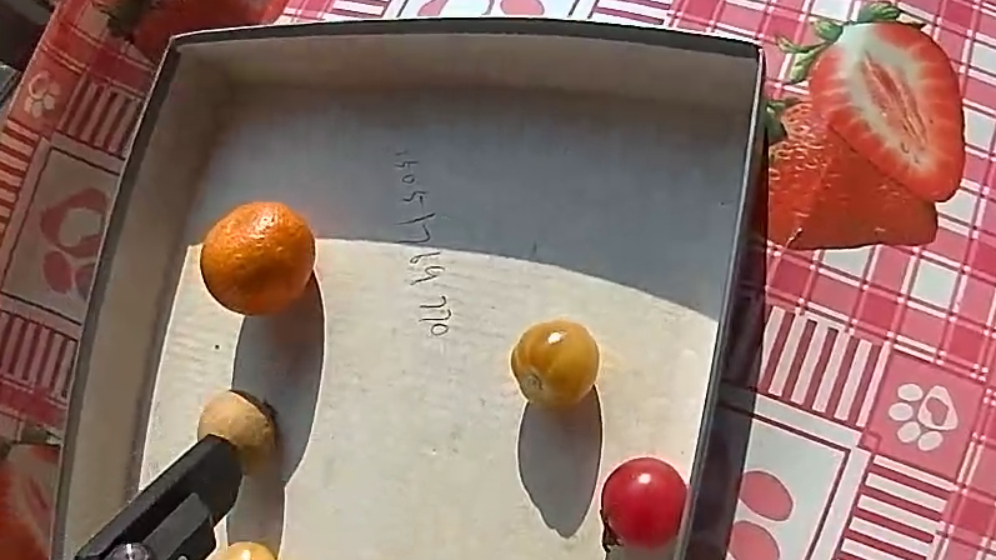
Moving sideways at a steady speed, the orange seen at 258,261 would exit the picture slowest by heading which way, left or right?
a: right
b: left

a

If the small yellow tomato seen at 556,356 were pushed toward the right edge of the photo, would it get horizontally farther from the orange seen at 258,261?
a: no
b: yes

b

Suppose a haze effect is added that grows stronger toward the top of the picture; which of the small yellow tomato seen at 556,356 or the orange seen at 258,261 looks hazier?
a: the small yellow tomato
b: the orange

b

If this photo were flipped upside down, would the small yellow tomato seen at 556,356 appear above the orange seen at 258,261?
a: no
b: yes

b

